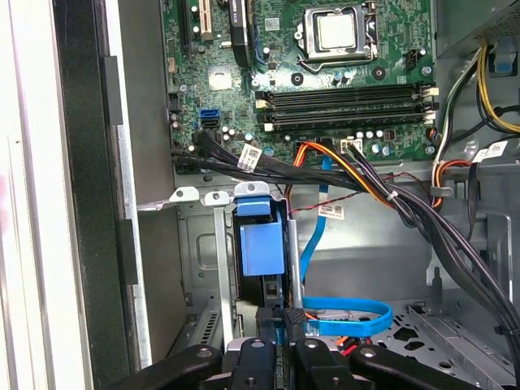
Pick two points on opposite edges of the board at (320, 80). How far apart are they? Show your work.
Real size ≈ 24.5 cm
Endpoints: (167, 80), (433, 80)
Apparent size = 433 - 167 = 266 px
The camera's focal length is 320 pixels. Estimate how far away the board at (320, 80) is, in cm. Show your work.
Depth = focal length * real size / apparent size = 320 * 24.5 / 266 = 29.5 cm
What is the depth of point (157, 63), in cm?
27.5
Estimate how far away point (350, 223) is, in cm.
32.4
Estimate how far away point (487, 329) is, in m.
0.248
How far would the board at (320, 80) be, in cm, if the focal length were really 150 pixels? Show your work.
Depth = focal length * real size / apparent size = 150 * 24.5 / 266 = 13.8 cm
